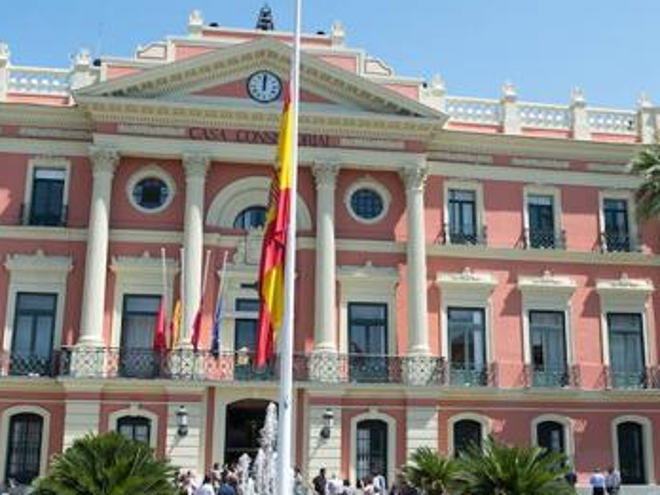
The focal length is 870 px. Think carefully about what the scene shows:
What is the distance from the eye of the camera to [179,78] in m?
30.8

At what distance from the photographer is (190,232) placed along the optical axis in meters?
30.2

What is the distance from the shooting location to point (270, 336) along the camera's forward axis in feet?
47.6

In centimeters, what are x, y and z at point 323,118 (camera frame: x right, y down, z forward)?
(-23, -463, 3129)

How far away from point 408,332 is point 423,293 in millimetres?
1513

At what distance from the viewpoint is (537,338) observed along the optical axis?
32.3 metres

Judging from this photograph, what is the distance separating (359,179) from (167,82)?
7709 millimetres

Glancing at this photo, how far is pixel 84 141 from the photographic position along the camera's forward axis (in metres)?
31.3

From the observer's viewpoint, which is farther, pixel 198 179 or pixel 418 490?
pixel 198 179

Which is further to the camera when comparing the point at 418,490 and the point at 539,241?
the point at 539,241

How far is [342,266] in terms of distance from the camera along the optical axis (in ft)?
103

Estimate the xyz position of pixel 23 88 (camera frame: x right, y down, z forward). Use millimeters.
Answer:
(-11063, -5750, 31611)

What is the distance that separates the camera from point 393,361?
1192 inches

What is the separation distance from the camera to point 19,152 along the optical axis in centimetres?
3103

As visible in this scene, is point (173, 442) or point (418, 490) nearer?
point (418, 490)

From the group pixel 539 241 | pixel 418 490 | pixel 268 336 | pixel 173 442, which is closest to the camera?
pixel 268 336

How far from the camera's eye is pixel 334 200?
104ft

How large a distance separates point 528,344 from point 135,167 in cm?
1574

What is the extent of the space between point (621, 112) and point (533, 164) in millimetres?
4625

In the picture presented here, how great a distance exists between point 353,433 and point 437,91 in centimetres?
1335

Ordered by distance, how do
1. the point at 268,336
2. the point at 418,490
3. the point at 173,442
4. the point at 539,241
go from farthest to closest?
the point at 539,241, the point at 173,442, the point at 418,490, the point at 268,336

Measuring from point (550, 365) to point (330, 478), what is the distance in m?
9.86

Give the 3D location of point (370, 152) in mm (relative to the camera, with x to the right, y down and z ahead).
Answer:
(1489, -3451, 31660)
